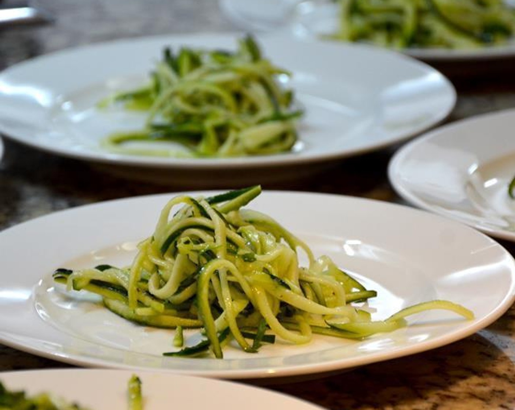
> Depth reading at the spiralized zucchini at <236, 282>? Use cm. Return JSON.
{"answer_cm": 78.6}
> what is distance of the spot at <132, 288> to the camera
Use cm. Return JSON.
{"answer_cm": 79.3}
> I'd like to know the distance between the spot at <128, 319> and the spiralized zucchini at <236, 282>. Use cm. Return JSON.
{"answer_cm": 5.3}
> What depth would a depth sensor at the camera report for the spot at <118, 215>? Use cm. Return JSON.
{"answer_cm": 89.3}
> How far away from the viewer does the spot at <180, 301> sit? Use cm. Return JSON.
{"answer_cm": 78.6}
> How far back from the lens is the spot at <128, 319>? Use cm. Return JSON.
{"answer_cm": 78.7}
